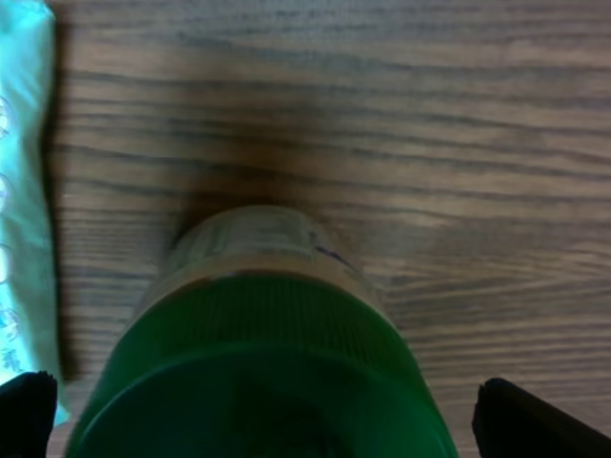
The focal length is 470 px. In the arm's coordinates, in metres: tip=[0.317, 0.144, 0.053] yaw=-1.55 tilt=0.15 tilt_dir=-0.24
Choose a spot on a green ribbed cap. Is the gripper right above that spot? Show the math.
Green ribbed cap: pixel (261, 394)
Spot straight below the gripper: (261, 284)
Offset right in the image ≈ -0.002 m
Offset up in the image ≈ 0.021 m, ignoring height (the point only appears below the landing spot because of the viewpoint)
Image right, in the arm's axes = (cos(yaw), sin(yaw)) = (cos(-1.55), sin(-1.55)) = (0.021, -1.000)
Image up, in the arm's axes = (-sin(yaw), cos(yaw)) = (1.000, 0.021)
Move = offset right * image right + offset up * image up = -0.002 * (0.021, -1.000) + 0.021 * (1.000, 0.021) = (0.021, 0.002) m
Target = tip + move = (0.317, 0.144) + (0.021, 0.002) = (0.338, 0.146) m
Length of the move = sqrt(0.021^2 + 0.002^2) = 0.021 m
Lined up (within 0.02 m)? 0.021 >= 0.02, so no
